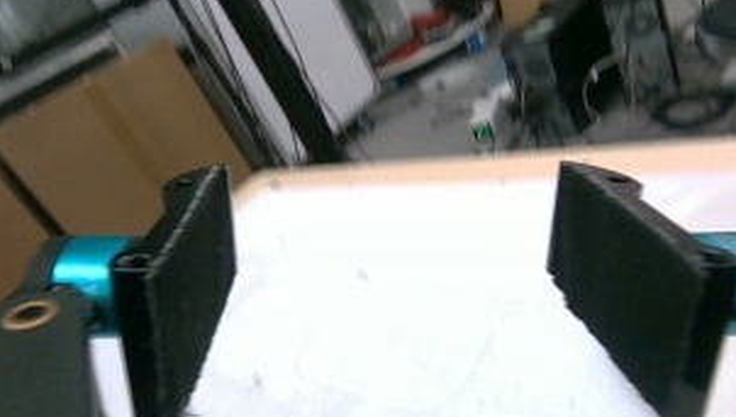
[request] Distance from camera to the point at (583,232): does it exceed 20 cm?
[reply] no
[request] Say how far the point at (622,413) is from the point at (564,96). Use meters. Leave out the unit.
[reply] 1.532
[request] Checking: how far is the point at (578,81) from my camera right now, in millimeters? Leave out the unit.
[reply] 1669
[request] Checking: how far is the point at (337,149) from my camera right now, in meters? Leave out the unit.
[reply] 1.648
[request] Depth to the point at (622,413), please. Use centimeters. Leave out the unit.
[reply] 25.6
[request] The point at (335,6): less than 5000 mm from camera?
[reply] yes
